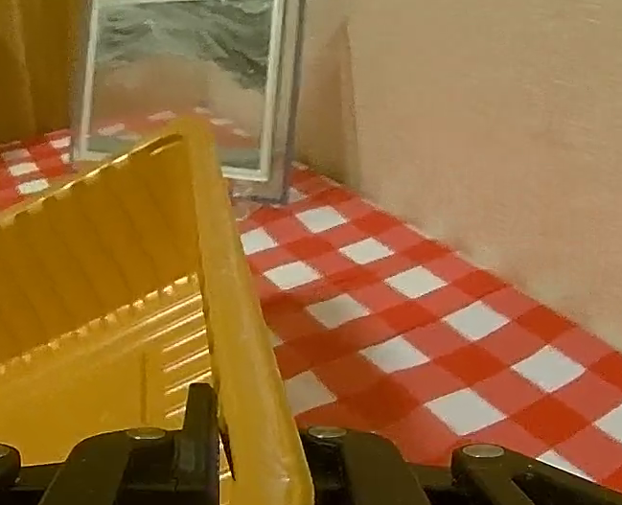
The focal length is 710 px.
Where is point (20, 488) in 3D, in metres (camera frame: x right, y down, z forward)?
(-0.036, 0.031, 0.083)

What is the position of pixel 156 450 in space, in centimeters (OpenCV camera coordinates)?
(-2.1, 2.8, 9.8)

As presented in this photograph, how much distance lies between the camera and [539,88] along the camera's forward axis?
357 mm

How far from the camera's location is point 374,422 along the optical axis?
30.5cm

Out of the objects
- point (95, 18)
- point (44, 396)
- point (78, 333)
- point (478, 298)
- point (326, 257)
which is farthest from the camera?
point (95, 18)

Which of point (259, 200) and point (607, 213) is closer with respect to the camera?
point (607, 213)

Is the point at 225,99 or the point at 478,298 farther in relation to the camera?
the point at 225,99

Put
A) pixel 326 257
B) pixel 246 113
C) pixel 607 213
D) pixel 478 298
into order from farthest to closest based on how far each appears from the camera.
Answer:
1. pixel 246 113
2. pixel 326 257
3. pixel 478 298
4. pixel 607 213

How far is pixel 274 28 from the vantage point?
0.489 metres

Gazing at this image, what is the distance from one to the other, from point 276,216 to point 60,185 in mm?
234

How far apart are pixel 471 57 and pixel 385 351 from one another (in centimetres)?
17.5

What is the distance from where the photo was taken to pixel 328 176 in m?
0.590

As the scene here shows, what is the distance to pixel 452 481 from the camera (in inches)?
3.60

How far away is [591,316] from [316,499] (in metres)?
0.302

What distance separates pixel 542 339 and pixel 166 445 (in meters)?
0.289

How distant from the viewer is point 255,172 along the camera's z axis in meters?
0.512

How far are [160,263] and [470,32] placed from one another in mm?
222

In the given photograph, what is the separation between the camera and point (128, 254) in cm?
30.4

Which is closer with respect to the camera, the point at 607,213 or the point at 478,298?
the point at 607,213

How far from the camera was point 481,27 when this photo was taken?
0.384 meters

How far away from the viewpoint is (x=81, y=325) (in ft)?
1.015

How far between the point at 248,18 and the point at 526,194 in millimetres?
240

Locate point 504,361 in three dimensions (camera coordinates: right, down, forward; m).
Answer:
(0.095, 0.053, 0.340)
